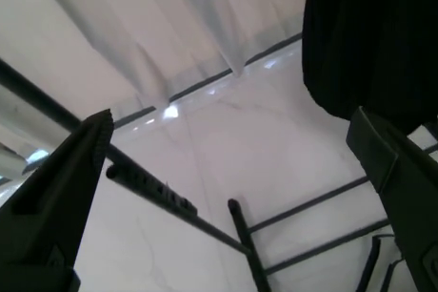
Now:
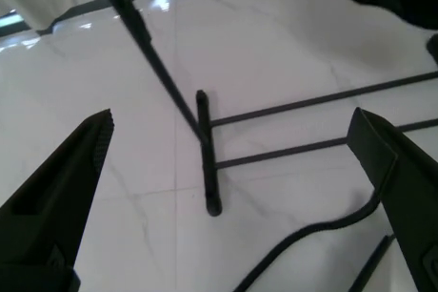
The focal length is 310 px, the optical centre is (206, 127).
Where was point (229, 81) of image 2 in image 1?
[254, 183]
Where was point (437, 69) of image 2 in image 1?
[436, 142]
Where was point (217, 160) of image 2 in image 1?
[264, 267]
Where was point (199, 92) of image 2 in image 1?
[230, 201]
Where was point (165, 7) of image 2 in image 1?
[175, 115]
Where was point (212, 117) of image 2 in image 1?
[249, 224]
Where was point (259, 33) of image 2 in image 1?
[267, 130]
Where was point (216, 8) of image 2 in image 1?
[222, 110]
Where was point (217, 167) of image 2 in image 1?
[266, 274]
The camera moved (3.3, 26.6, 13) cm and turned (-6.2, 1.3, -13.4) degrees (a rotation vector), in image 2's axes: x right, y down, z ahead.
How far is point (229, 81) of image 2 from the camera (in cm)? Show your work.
In image 1: (254, 183)
Lens distortion: small
With the camera's turn undone = (254, 183) rotated by (6.2, -1.3, 13.4) degrees = (236, 158)
Parallax in y = 158 - 81 = 77 px
Pixels from centre = 158 - 127 = 31 px
Depth = (focal length × move down - pixels from centre × move ahead) / parallax = (310 × 26.6 - 31 × 13) / 77 = (8246 - 403) / 77 = 7843 / 77 = 101.9 cm
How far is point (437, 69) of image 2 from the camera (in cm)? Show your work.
In image 1: (436, 142)
Lens distortion: small
With the camera's turn undone = (436, 142) rotated by (6.2, -1.3, 13.4) degrees = (418, 160)
Parallax in y = 160 - 69 = 91 px
Pixels from centre = 160 - 127 = 33 px
Depth = (focal length × move down - pixels from centre × move ahead) / parallax = (310 × 26.6 - 33 × 13) / 91 = (8246 - 429) / 91 = 7817 / 91 = 85.9 cm
